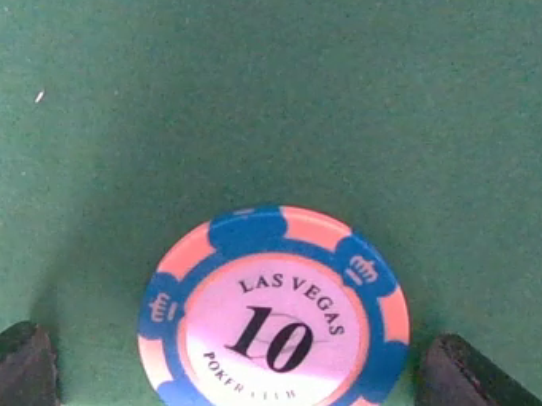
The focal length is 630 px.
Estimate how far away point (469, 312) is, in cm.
9.3
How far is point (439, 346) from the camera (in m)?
0.087
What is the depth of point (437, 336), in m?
0.090
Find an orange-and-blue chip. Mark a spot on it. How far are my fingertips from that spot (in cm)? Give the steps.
Where the fingertips would meet: at (243, 364), depth ~ 9.5 cm
Orange-and-blue chip: at (275, 312), depth ~ 9.1 cm
Forward = object depth - fingertip depth = 9.1 - 9.5 = -0.4 cm
Right of the fingertips ~ 0.5 cm
Down from the fingertips ~ -0.9 cm
Total distance = sqrt(forward**2 + right**2 + down**2) = sqrt((-0.4)**2 + 0.5**2 + (-0.9)**2) = 1.1 cm
